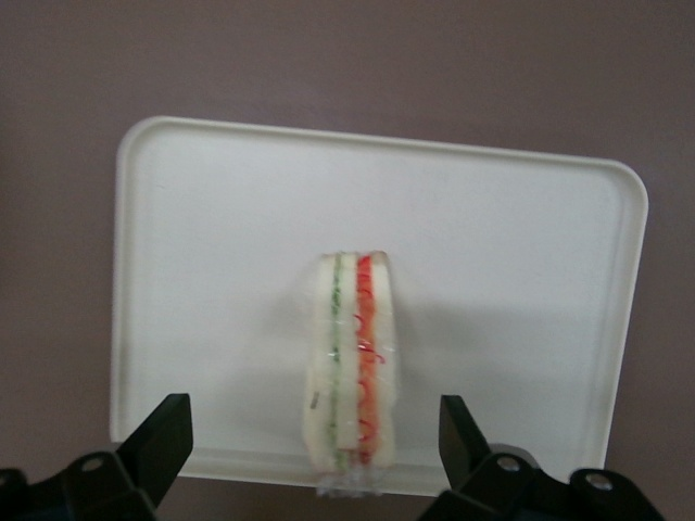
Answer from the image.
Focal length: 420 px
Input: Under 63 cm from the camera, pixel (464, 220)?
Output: Yes
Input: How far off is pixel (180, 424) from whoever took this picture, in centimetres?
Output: 14.1 cm
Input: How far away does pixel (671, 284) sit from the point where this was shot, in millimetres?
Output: 314 mm
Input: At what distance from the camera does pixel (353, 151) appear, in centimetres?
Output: 30.2 cm
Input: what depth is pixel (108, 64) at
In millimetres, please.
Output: 296 mm
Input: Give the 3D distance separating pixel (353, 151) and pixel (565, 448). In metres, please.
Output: 0.281 m
